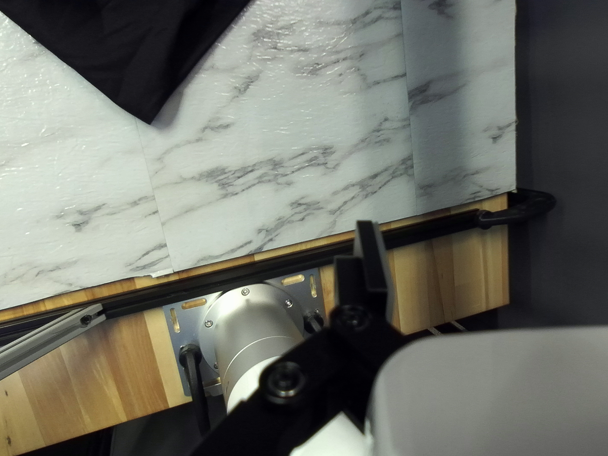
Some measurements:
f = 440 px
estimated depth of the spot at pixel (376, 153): 53 cm.
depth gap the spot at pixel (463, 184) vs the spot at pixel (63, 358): 9 cm.
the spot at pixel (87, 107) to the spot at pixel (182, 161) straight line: 10 cm.
